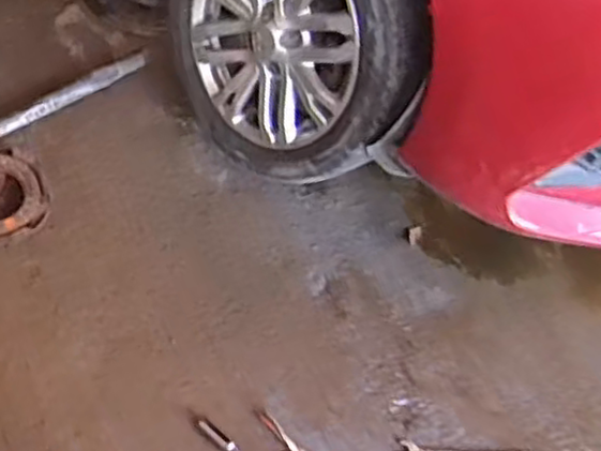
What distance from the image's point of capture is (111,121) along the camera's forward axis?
5.550 ft

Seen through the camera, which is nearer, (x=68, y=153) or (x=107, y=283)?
(x=107, y=283)

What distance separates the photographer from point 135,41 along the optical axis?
186.2 cm

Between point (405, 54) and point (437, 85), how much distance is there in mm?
380

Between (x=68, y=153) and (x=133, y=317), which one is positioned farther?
(x=68, y=153)

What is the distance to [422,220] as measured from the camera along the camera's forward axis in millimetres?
1803

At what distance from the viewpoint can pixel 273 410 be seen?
1.496 m

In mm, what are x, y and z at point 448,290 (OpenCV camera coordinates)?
(301, 146, 1727)

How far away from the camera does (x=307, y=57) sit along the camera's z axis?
56.42 inches

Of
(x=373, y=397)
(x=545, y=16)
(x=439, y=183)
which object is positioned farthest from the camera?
(x=439, y=183)

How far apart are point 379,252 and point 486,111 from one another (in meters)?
0.353

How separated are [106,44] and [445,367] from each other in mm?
1094

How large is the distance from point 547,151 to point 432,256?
338mm

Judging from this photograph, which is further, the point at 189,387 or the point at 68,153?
the point at 68,153

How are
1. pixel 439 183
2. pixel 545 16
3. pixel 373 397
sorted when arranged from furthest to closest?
pixel 439 183 > pixel 373 397 > pixel 545 16

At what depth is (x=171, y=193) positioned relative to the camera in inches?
67.08

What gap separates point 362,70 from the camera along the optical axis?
1321 mm

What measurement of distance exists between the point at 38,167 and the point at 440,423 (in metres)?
0.996

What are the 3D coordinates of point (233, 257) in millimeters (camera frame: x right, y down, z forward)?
(-149, 70, 1604)

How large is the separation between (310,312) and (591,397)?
1.977ft

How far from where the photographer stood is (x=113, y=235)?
1.563 metres

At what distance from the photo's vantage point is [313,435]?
4.912ft

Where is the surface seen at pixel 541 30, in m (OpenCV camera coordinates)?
(0.389, -0.329, 1.444)
